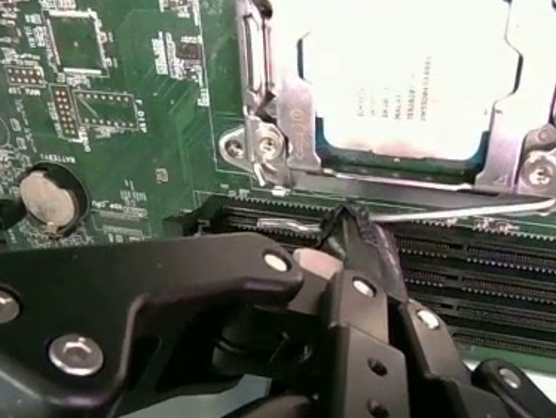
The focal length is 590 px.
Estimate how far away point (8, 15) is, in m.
0.165
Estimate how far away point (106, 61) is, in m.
0.165
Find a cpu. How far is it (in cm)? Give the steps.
Position in the image: (414, 58)
Endpoints: (302, 48), (517, 67)
Span in the image = √((517 − 302)² + (67 − 48)²) = 216 px
Physical span ≈ 5.0 cm
Depth = focal length × physical span / span in the image = 590 × 5.0 / 216 = 13.7 cm
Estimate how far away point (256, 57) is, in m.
0.146
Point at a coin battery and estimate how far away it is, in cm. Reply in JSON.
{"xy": [51, 200], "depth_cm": 19.3}
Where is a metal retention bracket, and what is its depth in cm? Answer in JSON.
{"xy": [555, 98], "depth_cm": 13.2}
